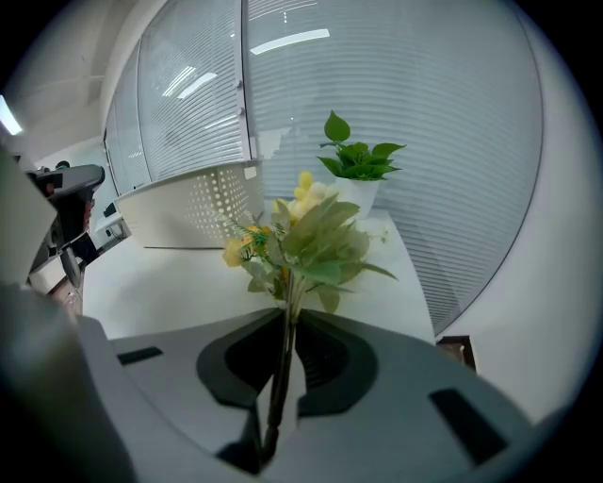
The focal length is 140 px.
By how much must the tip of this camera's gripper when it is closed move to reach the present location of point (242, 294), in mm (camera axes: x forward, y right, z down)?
(62, -63, 16)

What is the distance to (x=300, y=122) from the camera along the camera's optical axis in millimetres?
357

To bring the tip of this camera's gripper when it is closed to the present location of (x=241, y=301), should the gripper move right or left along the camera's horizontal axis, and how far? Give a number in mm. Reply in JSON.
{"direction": "left", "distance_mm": 61}

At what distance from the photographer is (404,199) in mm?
365

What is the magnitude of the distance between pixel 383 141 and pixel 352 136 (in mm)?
88

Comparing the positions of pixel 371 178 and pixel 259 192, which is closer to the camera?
pixel 371 178

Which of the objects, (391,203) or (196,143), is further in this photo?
(196,143)

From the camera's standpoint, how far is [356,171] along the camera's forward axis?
27.0cm

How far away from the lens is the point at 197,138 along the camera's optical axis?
486 millimetres

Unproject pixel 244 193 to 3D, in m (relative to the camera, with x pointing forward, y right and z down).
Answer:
(0.258, -0.102, -0.090)

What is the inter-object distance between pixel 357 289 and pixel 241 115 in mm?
601

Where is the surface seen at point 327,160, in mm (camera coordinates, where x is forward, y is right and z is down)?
(304, 71, -187)

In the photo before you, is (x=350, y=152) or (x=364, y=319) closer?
(x=364, y=319)

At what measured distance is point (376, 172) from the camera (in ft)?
0.838

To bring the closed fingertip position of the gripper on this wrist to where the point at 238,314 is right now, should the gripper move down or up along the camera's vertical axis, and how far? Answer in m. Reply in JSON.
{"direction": "down", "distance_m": 0.031}

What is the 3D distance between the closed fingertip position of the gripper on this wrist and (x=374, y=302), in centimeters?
10.9

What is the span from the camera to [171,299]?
6.08 inches

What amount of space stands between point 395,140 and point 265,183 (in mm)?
449

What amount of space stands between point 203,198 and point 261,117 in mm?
396

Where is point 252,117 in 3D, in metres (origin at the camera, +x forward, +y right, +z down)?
(0.386, -0.155, -0.423)

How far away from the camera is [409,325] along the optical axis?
0.116 metres

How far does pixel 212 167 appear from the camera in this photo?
0.540 ft

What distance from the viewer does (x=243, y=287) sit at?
17.8cm

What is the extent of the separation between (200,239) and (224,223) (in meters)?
0.069

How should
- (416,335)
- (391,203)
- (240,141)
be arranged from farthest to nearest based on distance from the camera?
(240,141) > (391,203) > (416,335)

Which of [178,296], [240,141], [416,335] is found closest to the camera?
[416,335]

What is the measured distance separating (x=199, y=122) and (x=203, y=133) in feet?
0.210
